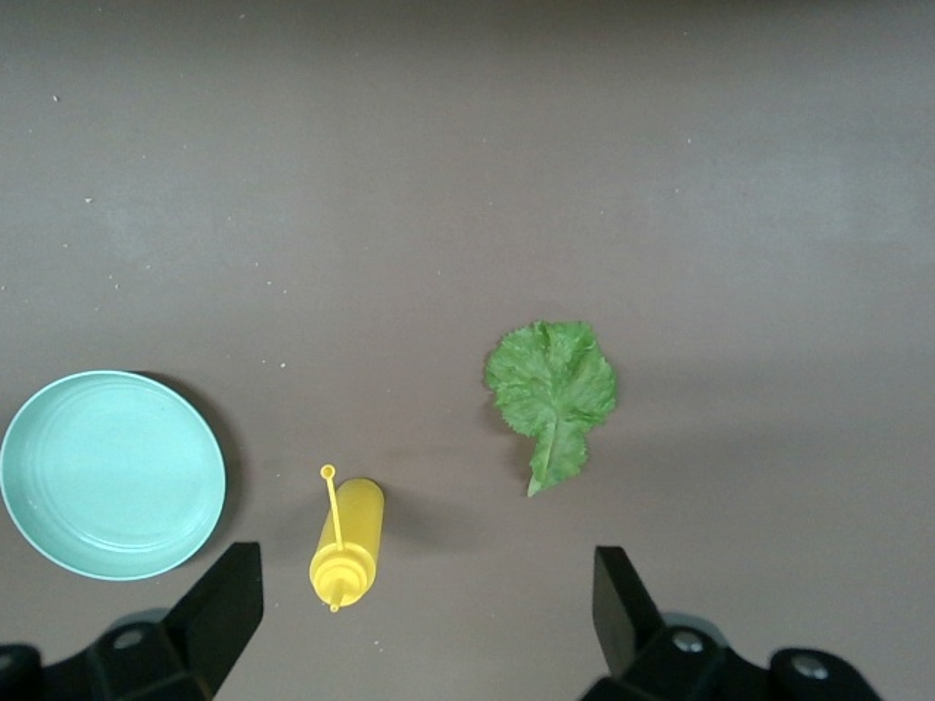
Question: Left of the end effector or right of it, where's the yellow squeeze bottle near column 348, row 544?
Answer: Left.

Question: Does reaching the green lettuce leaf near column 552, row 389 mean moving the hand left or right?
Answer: Right.

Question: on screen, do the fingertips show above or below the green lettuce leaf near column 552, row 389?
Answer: Below.

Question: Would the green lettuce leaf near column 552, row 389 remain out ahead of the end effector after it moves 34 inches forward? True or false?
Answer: False.

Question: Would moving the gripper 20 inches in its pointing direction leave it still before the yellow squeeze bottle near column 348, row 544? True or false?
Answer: False.

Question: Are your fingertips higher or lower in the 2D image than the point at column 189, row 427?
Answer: Lower.

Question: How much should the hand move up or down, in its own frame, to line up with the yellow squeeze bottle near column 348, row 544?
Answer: 4.2 inches down.

